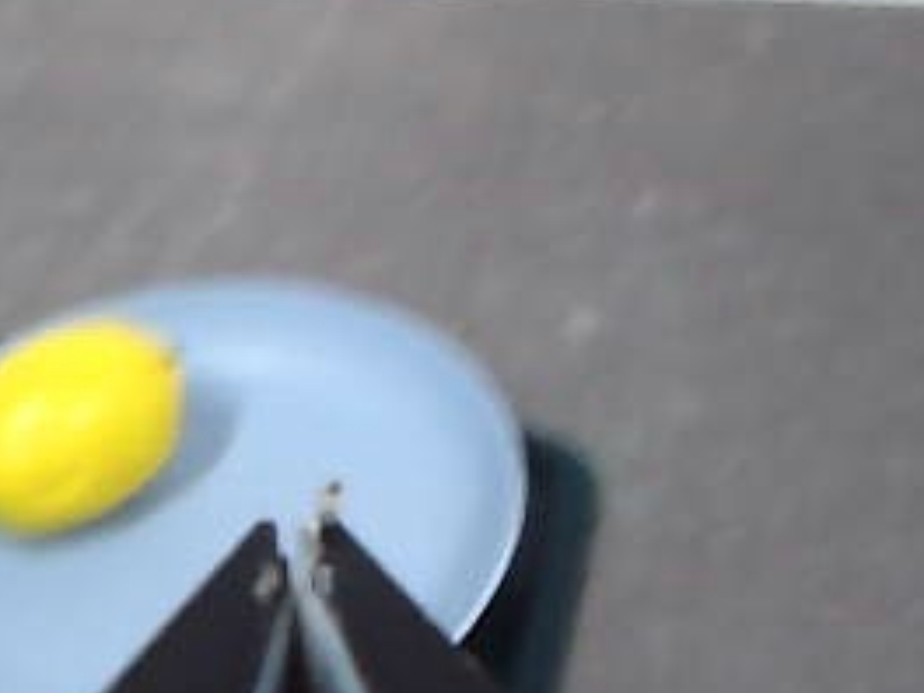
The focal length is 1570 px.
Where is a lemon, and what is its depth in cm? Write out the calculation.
Position in the image: (64, 428)
Edges: (7, 351), (110, 505)
Size in pixels = √((110 - 7)² + (505 - 351)²) = 185 px
Real size ≈ 5.5 cm
Distance = focal length · real size / size in pixels = 1570 · 5.5 / 185 = 46.7 cm
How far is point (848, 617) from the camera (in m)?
0.450
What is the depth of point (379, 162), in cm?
66.4
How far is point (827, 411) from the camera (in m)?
0.522
